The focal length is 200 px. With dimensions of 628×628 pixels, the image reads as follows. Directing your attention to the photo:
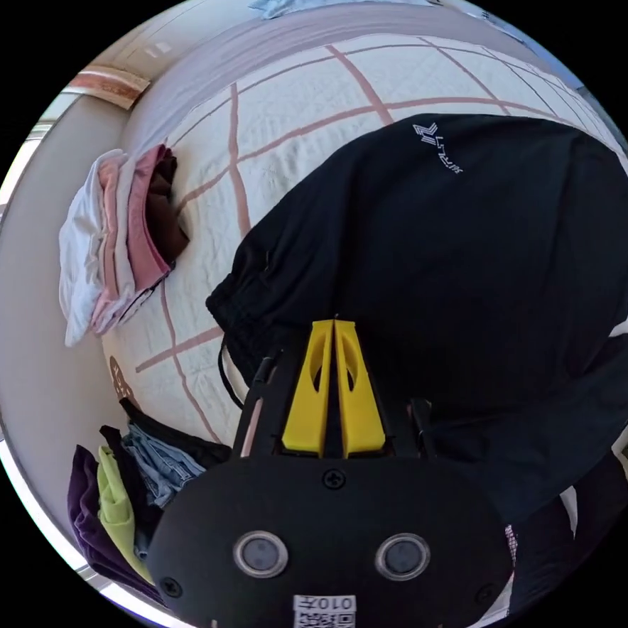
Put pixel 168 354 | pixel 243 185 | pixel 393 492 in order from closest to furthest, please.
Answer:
1. pixel 393 492
2. pixel 243 185
3. pixel 168 354

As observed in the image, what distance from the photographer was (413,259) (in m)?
0.150

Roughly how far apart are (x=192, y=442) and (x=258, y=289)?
0.988ft

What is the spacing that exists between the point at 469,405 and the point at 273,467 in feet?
0.608

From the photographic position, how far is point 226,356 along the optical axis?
23.2 centimetres

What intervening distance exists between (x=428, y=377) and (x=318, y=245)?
0.153 m

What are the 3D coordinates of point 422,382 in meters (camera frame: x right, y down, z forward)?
(0.096, 0.060, 0.155)

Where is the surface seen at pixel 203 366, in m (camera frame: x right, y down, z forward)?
(-0.155, 0.071, 0.250)

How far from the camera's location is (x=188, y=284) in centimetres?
24.8

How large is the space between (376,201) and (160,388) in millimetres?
439

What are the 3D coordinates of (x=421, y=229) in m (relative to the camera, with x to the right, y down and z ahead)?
(0.089, -0.072, 0.144)

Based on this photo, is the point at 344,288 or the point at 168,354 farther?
the point at 168,354

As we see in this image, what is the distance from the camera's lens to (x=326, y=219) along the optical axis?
16.3 centimetres

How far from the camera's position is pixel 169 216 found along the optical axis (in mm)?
222

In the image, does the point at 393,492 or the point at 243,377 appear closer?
the point at 393,492

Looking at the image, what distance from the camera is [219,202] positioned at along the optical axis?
22.4cm

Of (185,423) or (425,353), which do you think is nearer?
(425,353)

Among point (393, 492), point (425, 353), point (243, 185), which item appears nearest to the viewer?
point (393, 492)

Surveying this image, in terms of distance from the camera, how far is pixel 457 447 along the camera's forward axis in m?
0.140

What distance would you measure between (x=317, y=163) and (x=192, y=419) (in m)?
0.407

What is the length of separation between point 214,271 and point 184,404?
228 millimetres

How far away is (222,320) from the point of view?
20.3 centimetres

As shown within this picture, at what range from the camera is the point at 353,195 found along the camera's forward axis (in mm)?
151
